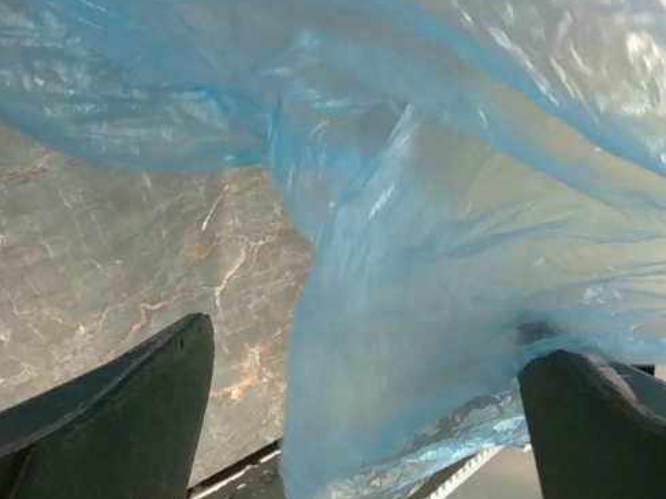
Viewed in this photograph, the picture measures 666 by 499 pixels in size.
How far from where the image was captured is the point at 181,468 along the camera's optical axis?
122 mm

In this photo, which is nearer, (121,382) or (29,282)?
(121,382)

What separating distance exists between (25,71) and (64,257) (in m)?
0.09

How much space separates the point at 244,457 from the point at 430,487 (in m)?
0.21

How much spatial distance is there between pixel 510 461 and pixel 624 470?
0.58 meters

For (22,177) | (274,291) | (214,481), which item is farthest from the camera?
(274,291)

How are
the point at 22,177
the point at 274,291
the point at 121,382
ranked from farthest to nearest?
the point at 274,291
the point at 22,177
the point at 121,382

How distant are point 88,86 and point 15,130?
4.0cm

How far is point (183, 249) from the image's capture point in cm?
34.6

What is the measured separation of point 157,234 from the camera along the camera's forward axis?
1.098 ft

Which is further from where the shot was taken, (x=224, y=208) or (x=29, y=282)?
(x=224, y=208)

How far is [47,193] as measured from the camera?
294 mm

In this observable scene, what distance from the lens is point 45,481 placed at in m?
0.07

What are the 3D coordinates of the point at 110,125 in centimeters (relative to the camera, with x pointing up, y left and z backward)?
(6.3, 11.3, -30.6)

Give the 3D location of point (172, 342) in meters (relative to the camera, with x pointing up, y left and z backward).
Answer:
(-0.018, 0.031, -0.119)

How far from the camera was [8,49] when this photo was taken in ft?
0.89

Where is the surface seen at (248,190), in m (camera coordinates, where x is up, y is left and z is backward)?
(0.037, 0.053, -0.376)

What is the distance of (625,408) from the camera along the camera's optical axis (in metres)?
0.08

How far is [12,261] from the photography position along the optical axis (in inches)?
11.17

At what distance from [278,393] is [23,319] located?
0.548ft

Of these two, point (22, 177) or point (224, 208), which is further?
point (224, 208)

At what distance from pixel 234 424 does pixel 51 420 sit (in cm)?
30.1

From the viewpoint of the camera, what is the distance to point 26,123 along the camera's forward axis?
0.939 feet
